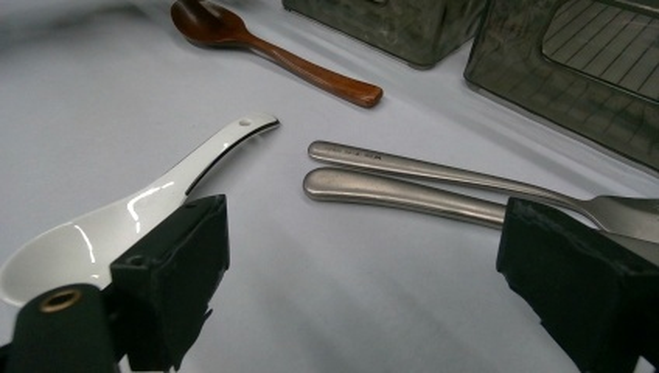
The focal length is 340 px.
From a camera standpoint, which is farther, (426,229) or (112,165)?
(112,165)

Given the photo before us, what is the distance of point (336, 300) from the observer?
0.128 m

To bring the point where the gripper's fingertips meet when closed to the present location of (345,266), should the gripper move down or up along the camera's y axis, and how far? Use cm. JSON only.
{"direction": "down", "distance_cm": 2.4}

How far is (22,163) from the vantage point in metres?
0.183

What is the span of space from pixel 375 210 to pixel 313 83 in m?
0.100

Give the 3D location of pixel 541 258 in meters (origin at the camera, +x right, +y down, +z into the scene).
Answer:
(0.047, 0.016, 0.074)

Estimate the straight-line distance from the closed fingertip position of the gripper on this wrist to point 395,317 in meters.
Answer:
0.043

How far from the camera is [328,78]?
0.205 metres

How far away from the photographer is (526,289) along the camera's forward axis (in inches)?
3.13

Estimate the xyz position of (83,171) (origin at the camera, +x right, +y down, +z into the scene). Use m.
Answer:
(-0.129, -0.008, 0.176)

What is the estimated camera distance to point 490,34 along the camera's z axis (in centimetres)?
17.6

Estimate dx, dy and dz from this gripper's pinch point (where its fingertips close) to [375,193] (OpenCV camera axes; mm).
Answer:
(12, -6, 41)

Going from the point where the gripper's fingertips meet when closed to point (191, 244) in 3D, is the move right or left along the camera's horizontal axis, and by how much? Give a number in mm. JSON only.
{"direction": "left", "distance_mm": 37}

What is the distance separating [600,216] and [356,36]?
182 millimetres

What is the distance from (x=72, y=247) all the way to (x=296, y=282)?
9.0cm

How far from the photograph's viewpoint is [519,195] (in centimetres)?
15.2

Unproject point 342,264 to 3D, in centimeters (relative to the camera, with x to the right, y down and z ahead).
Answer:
(0.6, 3.1, 13.7)

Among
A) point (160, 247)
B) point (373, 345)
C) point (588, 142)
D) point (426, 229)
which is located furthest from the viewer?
point (588, 142)

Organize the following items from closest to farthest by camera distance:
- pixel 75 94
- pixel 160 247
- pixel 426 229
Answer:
pixel 160 247 → pixel 426 229 → pixel 75 94

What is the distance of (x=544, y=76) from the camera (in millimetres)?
168

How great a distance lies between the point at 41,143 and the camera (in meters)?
0.192

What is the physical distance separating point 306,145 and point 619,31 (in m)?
0.239

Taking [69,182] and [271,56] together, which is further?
[271,56]

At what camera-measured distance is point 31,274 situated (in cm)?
12.0

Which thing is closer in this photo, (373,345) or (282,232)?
(373,345)

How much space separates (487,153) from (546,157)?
0.093ft

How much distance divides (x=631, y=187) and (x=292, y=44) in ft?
0.706
